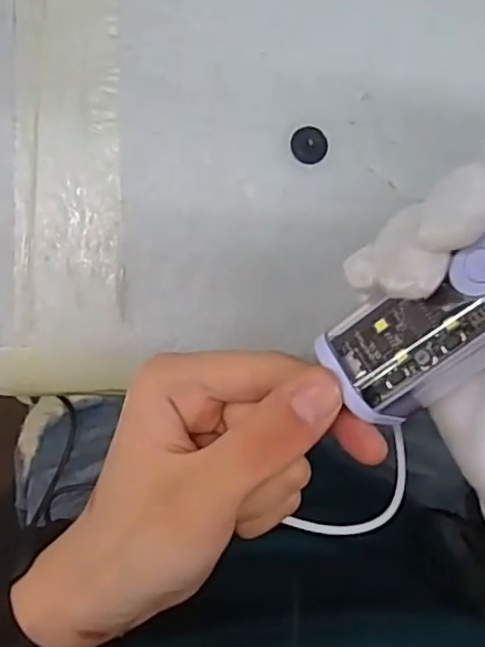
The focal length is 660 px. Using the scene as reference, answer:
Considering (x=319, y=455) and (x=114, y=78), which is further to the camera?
(x=319, y=455)

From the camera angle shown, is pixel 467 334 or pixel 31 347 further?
pixel 31 347

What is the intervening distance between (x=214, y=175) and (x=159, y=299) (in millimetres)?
55

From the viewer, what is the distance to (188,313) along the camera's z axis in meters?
0.27

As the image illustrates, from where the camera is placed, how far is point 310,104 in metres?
0.27

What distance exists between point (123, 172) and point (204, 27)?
0.07 m

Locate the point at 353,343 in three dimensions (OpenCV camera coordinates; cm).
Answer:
(3.2, 0.6, 18.9)

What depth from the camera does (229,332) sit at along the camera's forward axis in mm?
270

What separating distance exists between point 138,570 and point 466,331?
0.380 feet

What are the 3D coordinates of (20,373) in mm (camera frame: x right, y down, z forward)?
(-88, 20, 265)

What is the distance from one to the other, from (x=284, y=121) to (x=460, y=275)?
12.7cm

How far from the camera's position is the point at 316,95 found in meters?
0.27

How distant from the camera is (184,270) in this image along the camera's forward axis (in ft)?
0.88

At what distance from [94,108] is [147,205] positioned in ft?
0.14

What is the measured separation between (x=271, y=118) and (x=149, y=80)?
0.05 meters

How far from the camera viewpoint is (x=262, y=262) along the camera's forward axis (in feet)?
0.88

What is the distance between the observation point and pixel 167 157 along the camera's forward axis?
0.861ft

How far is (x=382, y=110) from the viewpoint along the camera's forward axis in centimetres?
27.1

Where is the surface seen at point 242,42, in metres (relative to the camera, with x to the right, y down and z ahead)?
(0.000, -0.114, 0.262)

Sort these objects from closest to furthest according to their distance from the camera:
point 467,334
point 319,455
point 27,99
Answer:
point 467,334
point 27,99
point 319,455

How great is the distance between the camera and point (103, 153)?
25.8 centimetres

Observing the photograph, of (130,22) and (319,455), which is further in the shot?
(319,455)

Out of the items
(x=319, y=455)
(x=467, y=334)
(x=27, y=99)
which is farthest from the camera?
(x=319, y=455)
